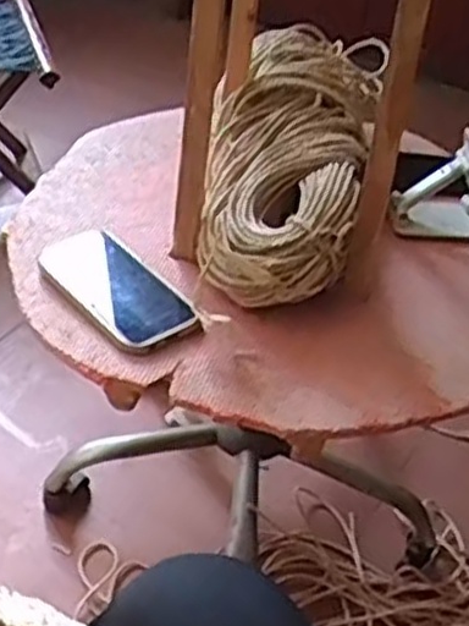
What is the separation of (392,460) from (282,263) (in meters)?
0.568

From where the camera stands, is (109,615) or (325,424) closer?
(109,615)

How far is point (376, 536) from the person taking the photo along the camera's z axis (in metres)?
1.128

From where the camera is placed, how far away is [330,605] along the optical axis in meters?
1.033

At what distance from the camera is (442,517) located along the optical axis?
116.2cm

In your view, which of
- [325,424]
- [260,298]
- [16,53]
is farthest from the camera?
[16,53]

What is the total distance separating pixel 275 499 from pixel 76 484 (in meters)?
0.254

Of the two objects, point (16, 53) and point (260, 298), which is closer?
point (260, 298)

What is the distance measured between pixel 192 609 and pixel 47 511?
2.128 ft

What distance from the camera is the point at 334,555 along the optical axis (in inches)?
42.82

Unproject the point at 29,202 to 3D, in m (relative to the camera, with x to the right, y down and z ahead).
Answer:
(-0.210, -0.113, 0.927)

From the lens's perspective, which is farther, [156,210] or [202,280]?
[156,210]

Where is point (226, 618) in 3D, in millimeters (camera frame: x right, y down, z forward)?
(-4, 163, 482)

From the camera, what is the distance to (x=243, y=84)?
36.00 inches

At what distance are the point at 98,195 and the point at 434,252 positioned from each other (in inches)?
13.57

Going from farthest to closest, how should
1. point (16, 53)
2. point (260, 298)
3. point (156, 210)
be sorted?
1. point (16, 53)
2. point (156, 210)
3. point (260, 298)

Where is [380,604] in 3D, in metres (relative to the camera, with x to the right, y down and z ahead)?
(0.168, 0.335, 1.045)

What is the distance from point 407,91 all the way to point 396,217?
8.23 inches

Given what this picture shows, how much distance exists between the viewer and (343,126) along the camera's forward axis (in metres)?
0.932

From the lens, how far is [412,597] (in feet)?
3.452

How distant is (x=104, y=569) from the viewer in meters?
1.033

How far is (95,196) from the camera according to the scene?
36.74 inches

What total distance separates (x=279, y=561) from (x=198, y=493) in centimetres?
12.9
